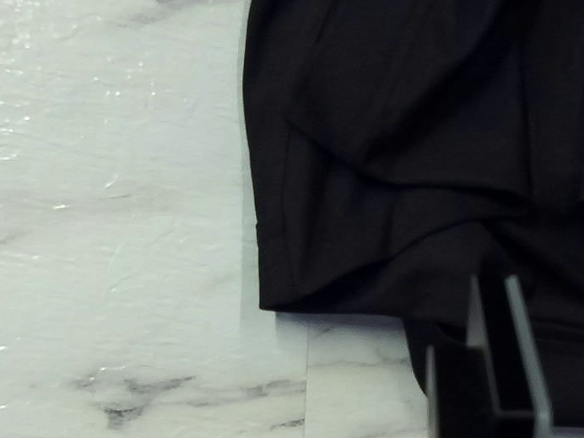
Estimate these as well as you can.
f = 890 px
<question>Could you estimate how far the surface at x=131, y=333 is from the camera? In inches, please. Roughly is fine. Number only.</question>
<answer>15</answer>
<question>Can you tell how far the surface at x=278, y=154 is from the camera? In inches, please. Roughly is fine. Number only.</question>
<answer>14</answer>
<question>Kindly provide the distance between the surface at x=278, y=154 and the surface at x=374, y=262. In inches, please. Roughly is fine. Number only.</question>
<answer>2</answer>
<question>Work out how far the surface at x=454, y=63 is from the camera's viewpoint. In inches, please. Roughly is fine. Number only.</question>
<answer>14</answer>
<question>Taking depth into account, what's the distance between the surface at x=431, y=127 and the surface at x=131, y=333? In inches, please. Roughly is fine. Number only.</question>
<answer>6</answer>
